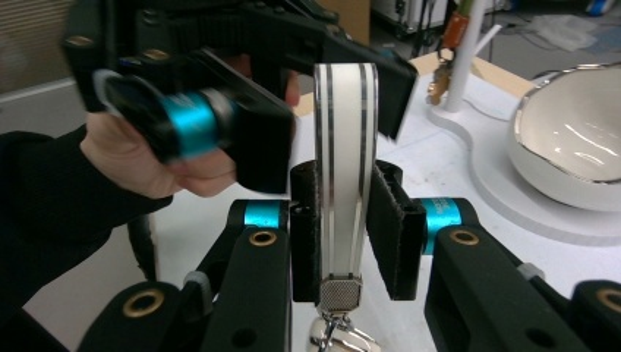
the surface at x=217, y=220 z distance from camera = 14 in
the surface at x=429, y=72 depth value = 22 in
distance from camera to the surface at x=453, y=59 = 15 in
the surface at x=620, y=231 depth estimate = 11 in
